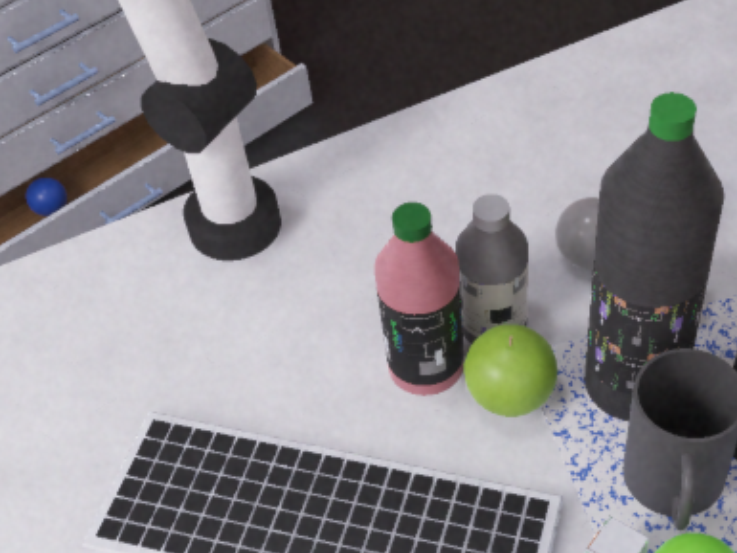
Operator: Report the depth value at pixel <625, 381>. Roughly is fine.
Robot: 931 millimetres
Operator: need distance the bottle at <649, 253> to pixel <667, 175>
Roughly is fine.
Robot: 61 millimetres
Operator: From the camera, how far is pixel <667, 175>? Roughly is fine.
Robot: 778 millimetres
Operator: Measure pixel <525, 331> to pixel <665, 349>, straight line. Roughly is fine.
Robot: 121 millimetres
Operator: What's the z-distance of pixel <452, 31> from the camera? Roughly is fine.
Robot: 2385 millimetres
Operator: Now find how far pixel <293, 134> is from pixel <234, 12>. Roughly is fine.
Robot: 243 millimetres
Operator: What's the depth of the bottle at <649, 253> in this frame? Roughly is fine.
Robot: 810 millimetres
